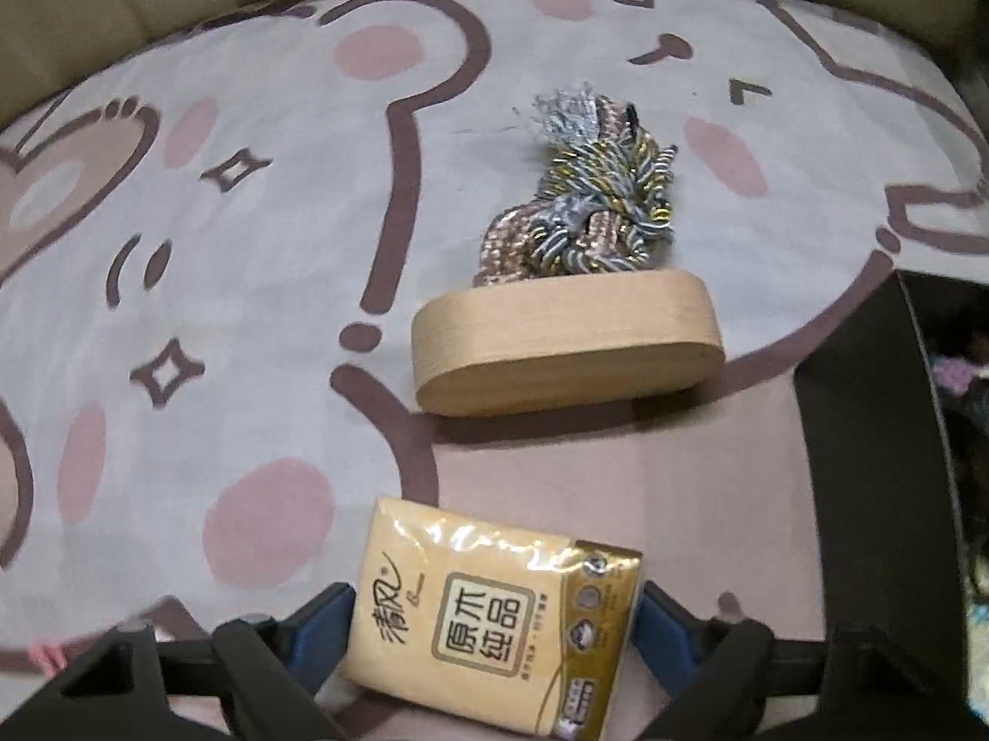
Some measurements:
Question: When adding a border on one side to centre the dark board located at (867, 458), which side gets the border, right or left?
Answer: Right

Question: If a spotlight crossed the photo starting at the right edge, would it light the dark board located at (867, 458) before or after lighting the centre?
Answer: Before

